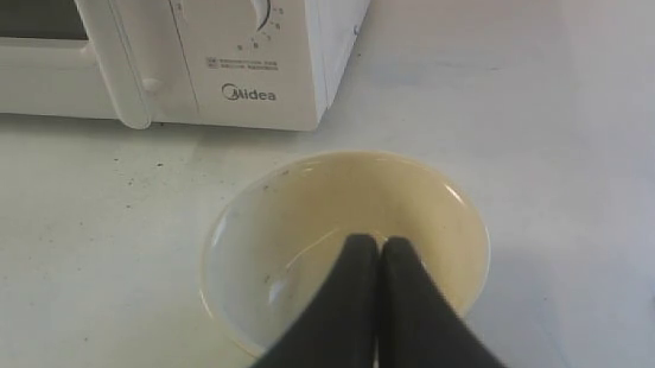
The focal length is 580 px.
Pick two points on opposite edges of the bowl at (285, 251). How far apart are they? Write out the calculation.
True span: about 12.9 cm
Edge pixels: (200, 272), (478, 216)
Apparent span = sqrt((478 - 200)^2 + (272 - 216)^2) = 284 px
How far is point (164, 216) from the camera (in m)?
0.36
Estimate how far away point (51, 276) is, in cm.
33.2
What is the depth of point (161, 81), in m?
0.38
